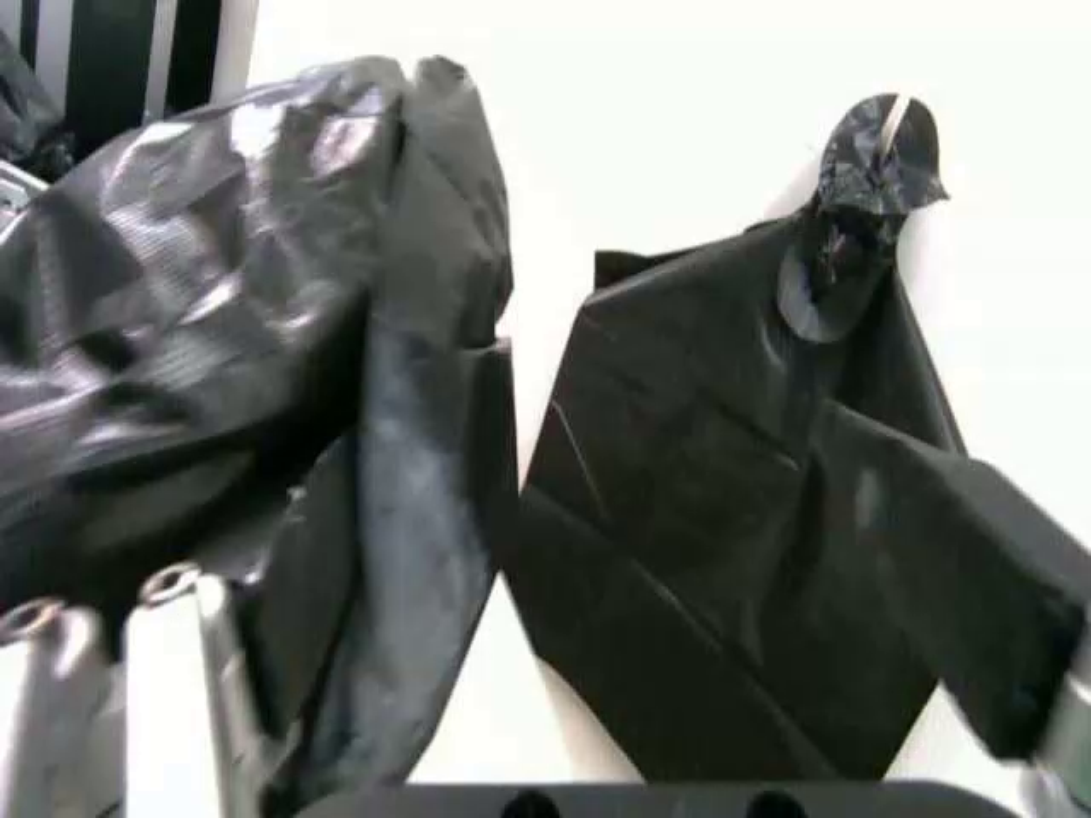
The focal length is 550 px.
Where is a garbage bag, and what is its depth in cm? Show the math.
Position in the image: (767, 544)
Edges: (511, 580), (954, 424)
Size in the image = sqrt((954 - 511)^2 + (580 - 424)^2) = 470 px
True size ≈ 34.6 cm
Depth = focal length * true size / size in the image = 550 * 34.6 / 470 = 40.5 cm
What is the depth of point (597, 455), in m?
0.455
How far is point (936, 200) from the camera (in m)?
0.324
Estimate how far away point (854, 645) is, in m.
0.348
